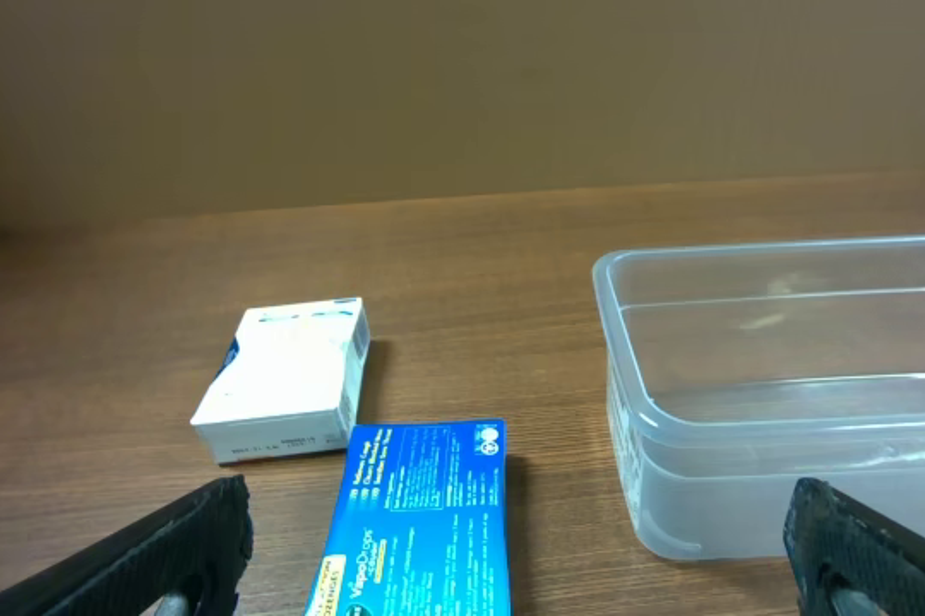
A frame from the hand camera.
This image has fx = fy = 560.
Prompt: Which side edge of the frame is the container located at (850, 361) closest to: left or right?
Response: right

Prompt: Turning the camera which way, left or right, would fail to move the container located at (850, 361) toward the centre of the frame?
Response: left

